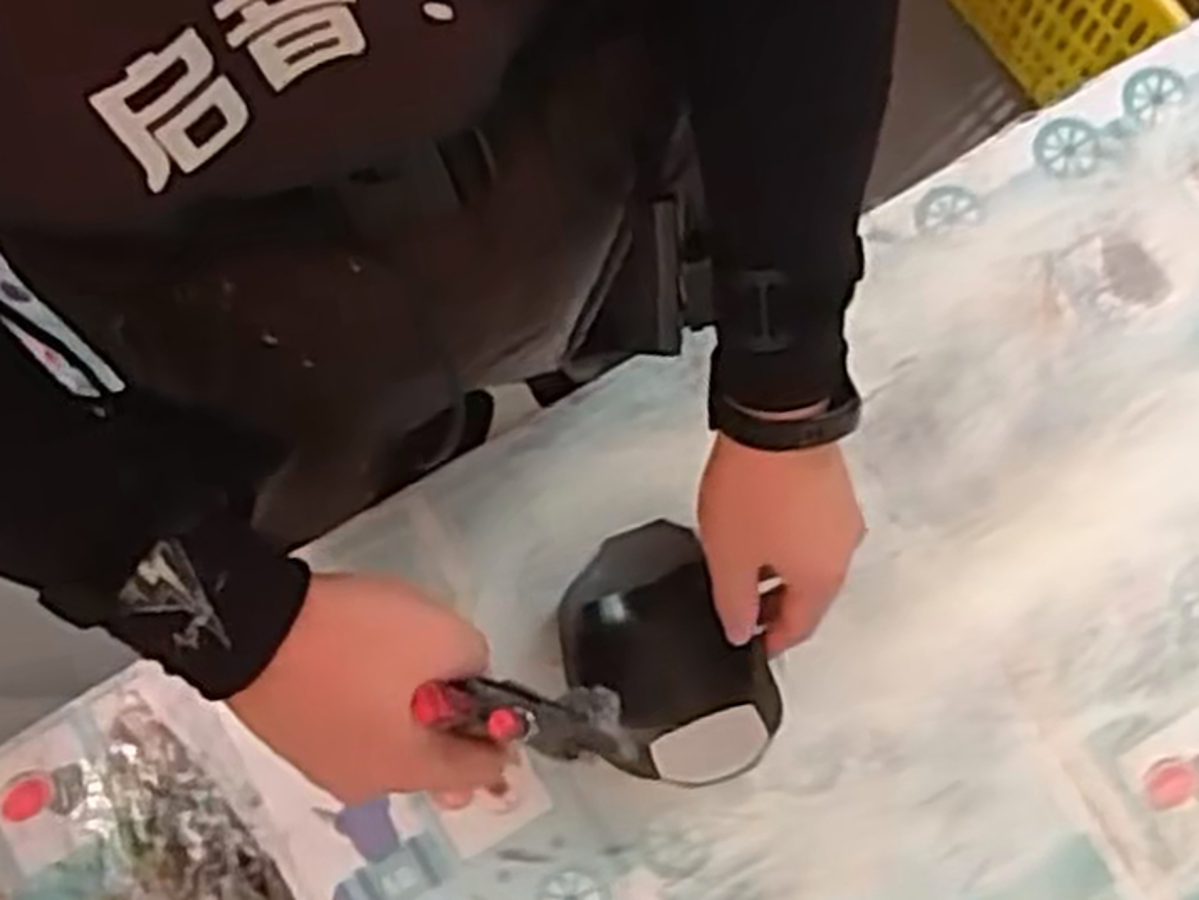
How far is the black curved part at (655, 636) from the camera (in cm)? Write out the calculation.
Endpoints: (607, 538), (728, 780)
Real span ≈ 14.7 cm
Apparent span = √((728 − 607)² + (780 − 538)²) = 271 px
Focal length ≈ 1280 px
Distance = focal length × real span ÷ apparent span = 1280 × 14.7 ÷ 271 = 69.4 cm
